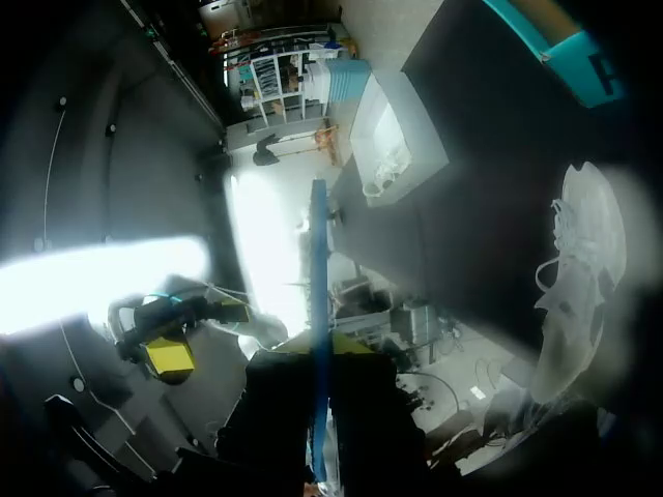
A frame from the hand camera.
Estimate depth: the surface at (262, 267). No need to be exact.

449 centimetres

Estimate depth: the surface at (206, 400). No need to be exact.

248 centimetres

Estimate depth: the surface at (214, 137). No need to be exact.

424 centimetres

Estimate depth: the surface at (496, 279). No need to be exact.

33 centimetres

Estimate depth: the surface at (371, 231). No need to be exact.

114 centimetres

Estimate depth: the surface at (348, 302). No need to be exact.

402 centimetres

